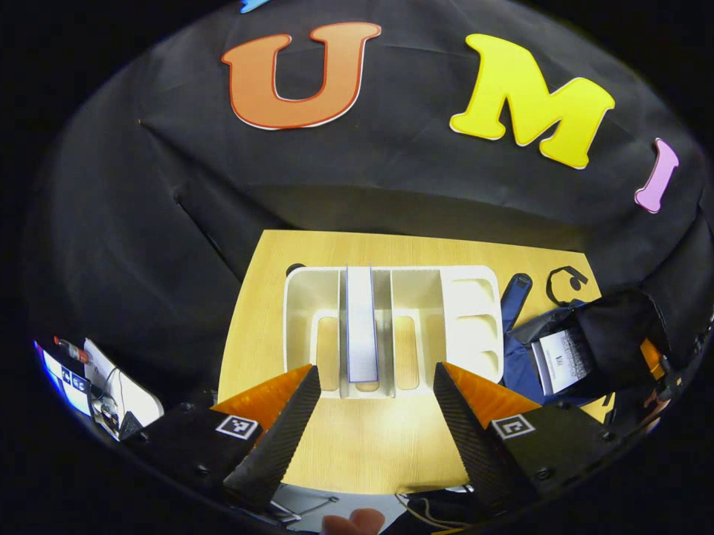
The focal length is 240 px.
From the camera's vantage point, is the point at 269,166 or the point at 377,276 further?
the point at 269,166

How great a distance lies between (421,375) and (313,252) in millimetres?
399

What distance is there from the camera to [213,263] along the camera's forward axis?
78.4 cm

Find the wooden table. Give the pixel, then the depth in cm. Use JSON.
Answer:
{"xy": [354, 446], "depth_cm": 31.6}

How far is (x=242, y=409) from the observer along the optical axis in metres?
0.082

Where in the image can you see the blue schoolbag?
(578, 349)

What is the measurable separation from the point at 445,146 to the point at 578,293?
2.107ft

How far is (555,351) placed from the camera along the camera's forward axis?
350 millimetres

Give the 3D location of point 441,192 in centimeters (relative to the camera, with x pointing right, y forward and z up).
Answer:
(17.8, 45.9, 18.6)

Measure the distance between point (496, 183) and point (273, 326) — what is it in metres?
0.581

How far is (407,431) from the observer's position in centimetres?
33.3

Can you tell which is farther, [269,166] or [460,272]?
[269,166]

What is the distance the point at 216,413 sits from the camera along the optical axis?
0.218ft

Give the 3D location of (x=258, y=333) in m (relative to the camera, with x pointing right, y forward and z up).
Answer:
(-0.208, 0.444, -0.153)

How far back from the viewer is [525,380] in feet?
1.140

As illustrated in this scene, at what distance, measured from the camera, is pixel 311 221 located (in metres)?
0.599

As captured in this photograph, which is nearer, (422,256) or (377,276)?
(377,276)

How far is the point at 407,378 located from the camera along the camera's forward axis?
39.6 centimetres

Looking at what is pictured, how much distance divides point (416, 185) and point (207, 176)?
515 millimetres

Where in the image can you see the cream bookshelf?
(390, 327)
